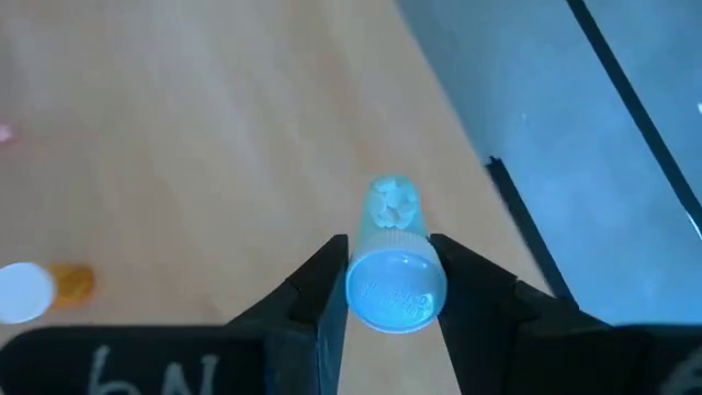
Depth reading at the pale blue-green medicine bottle at pixel (392, 209)? Use mm. 126
Depth reading at the surface at (256, 180)? Use mm. 226
Depth reading at the surface at (676, 317)? Use mm. 1247
Depth reading at the surface at (332, 24)? Use mm. 245
